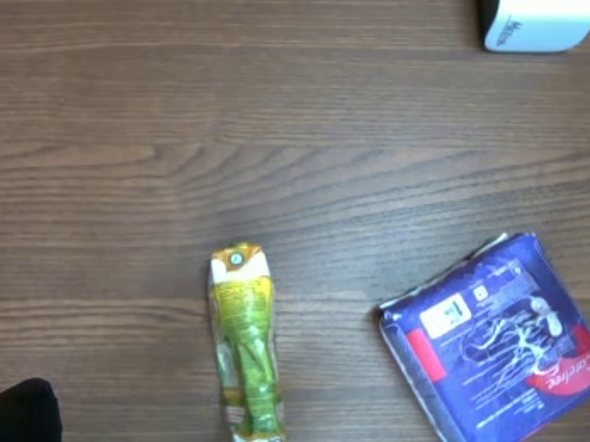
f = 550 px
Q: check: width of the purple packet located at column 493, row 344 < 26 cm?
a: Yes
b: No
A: a
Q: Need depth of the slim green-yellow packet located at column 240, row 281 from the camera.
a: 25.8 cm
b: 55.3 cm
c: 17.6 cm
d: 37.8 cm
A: d
